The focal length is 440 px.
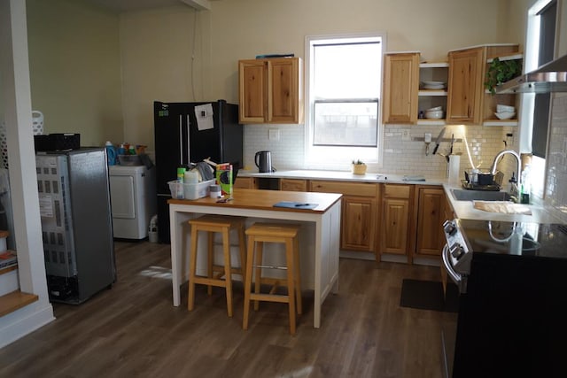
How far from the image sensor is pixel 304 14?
16.4ft

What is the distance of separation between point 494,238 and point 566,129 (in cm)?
99

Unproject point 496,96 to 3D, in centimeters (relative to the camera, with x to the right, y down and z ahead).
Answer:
(198, -86, 411)

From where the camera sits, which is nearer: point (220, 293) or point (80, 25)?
point (220, 293)

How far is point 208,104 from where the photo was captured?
15.9 ft

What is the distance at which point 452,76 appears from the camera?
14.0ft

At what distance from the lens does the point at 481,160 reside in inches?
179

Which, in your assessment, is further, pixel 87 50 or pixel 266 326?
pixel 87 50

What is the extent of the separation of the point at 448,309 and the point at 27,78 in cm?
298

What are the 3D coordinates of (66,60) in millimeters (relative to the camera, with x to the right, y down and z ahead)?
(-2434, -1443, 4977)

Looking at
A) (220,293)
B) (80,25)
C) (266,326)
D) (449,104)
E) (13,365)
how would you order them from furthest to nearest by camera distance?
(80,25) > (449,104) > (220,293) > (266,326) > (13,365)

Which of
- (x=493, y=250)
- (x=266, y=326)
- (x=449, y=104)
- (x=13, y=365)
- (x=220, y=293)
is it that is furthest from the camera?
(x=449, y=104)

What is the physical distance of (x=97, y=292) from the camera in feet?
11.7

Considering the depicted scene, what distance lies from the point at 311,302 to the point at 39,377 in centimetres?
186

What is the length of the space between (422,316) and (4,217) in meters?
3.13

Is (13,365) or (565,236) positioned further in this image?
(13,365)

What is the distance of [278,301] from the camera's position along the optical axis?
3004mm

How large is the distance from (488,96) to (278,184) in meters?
2.25

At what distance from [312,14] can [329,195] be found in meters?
2.50

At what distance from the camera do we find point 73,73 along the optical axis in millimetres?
5082

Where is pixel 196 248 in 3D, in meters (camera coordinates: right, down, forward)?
(-0.64, 0.44, 3.26)

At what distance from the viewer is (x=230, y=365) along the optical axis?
2.58m

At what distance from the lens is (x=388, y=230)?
177 inches
